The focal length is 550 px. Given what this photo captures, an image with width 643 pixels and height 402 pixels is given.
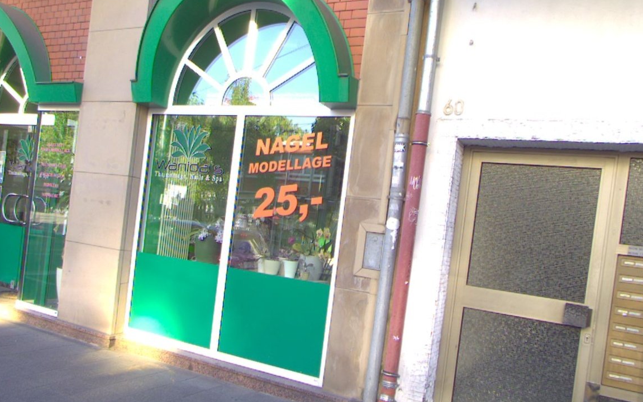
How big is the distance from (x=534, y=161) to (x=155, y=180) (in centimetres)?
367

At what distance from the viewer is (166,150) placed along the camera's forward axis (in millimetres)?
5866

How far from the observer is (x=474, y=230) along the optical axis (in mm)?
4329

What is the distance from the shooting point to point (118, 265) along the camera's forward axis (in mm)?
5484

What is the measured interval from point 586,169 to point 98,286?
460 centimetres

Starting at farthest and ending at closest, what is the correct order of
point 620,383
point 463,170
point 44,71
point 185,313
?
point 44,71 → point 185,313 → point 463,170 → point 620,383

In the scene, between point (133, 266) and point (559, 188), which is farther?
point (133, 266)

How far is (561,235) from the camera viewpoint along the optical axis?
13.4 feet

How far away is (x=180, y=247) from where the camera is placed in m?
6.09

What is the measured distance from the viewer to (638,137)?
3.76m

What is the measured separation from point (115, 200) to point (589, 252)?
4.34m

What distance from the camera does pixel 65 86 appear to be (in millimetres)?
5904

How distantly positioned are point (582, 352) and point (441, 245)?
48.5 inches

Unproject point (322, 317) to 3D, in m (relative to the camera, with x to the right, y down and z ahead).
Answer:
(0.01, 0.95, 4.59)

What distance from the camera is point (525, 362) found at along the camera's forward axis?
409 cm

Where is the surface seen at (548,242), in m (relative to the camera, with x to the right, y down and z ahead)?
(1.69, 0.30, 4.14)

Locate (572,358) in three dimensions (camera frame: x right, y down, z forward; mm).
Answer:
(1818, 1100, 3964)

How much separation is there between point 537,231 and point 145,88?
3.78 m

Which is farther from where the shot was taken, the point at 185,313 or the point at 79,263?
the point at 79,263

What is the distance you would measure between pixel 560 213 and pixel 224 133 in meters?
8.91

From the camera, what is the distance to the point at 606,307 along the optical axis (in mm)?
3917

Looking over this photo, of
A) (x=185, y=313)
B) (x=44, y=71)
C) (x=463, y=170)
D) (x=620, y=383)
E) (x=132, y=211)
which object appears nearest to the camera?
(x=620, y=383)
